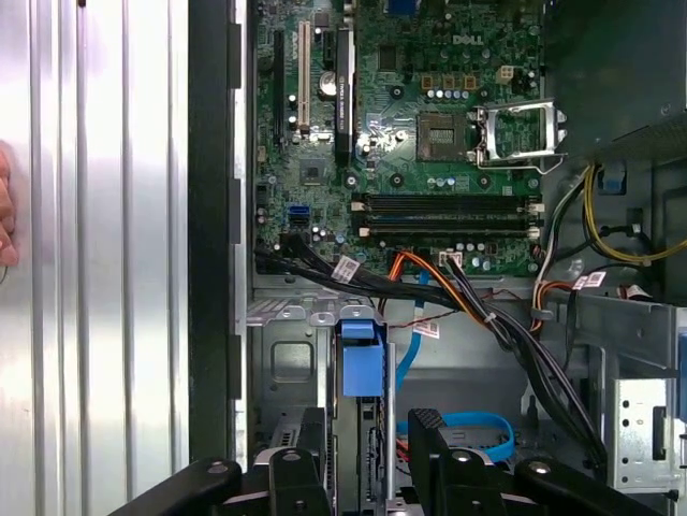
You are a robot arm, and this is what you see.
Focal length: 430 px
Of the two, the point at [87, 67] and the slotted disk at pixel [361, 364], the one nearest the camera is the slotted disk at pixel [361, 364].
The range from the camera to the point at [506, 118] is 37 cm.
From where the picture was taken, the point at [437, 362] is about 39 cm away.
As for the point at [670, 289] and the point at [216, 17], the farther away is the point at [670, 289].
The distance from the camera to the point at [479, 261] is 36 cm.
